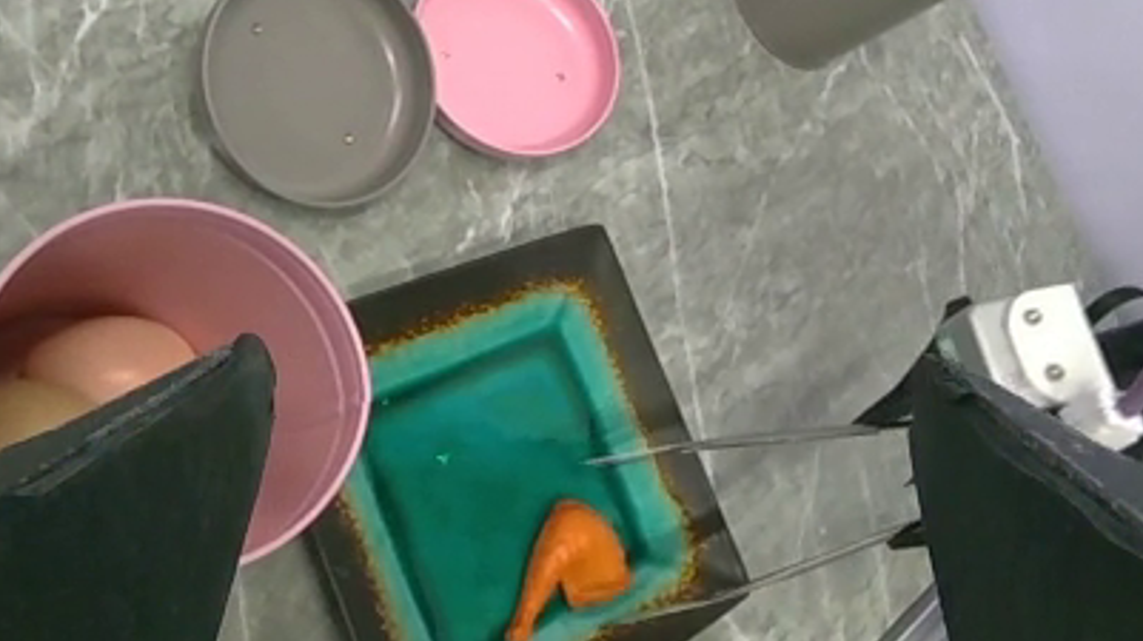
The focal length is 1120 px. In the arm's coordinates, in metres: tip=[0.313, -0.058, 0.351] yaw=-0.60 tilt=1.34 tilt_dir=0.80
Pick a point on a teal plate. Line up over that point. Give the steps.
Teal plate: pixel (511, 363)
Where the gripper would land: (58, 583)
Error right in the image ≈ 0.177 m
Error up in the image ≈ 0.115 m
Image right, in the arm's axes = (cos(yaw), sin(yaw)) = (cos(-0.60), sin(-0.60)) = (0.825, -0.565)
Image up, in the arm's axes = (-sin(yaw), cos(yaw)) = (0.565, 0.825)
Move = error right * image right + error up * image up = 0.177 * (0.825, -0.565) + 0.115 * (0.565, 0.825) = (0.211, -0.005) m
New position = tip + move = (0.313, -0.058) + (0.211, -0.005) = (0.524, -0.063) m
Distance to move = sqrt(0.211^2 + (-0.005)^2) = 0.211 m
Lined up already (within 0.02 m)? 0.211 >= 0.02, so no
